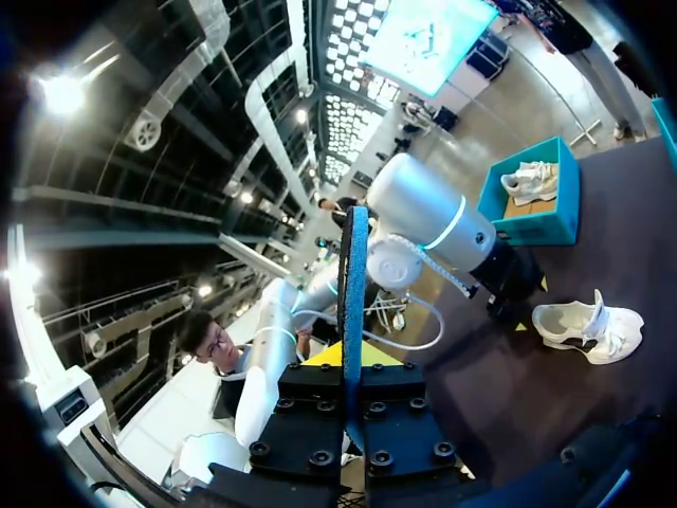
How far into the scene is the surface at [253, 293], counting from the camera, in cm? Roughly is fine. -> About 724cm.
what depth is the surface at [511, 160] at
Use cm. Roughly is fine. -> About 60cm.
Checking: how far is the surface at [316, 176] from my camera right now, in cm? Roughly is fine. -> About 774cm.
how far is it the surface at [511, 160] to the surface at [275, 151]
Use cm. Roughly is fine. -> About 686cm.
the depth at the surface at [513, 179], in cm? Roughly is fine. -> About 60cm.
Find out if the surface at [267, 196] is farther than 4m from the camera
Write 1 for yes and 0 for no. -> 1
